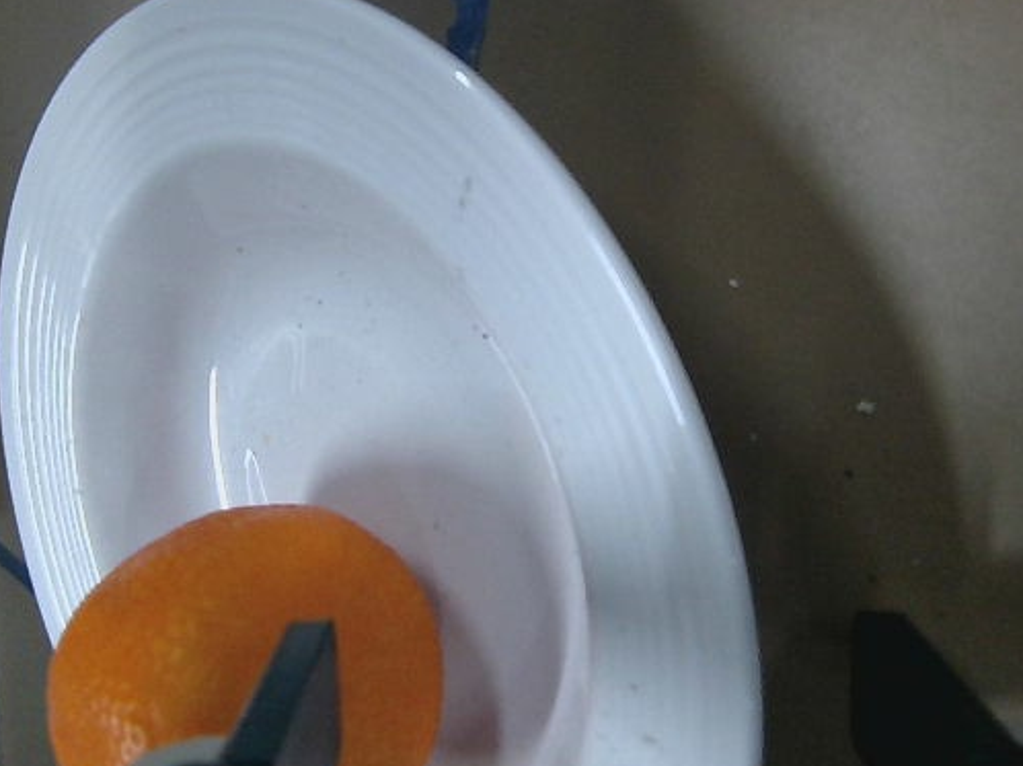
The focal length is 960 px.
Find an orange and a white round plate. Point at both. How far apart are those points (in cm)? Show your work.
Orange: pixel (161, 658), depth ~ 16.6 cm
White round plate: pixel (307, 274), depth ~ 21.0 cm
Difference across the image ~ 7.0 cm
Depth difference = 21.0 - 16.6 = 4.4 cm
Distance = sqrt(difference across the image**2 + depth difference**2) = sqrt(7.0**2 + 4.4**2) = 8.3 cm
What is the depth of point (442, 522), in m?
0.200
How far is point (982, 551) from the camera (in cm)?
13.9
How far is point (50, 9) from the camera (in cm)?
27.8
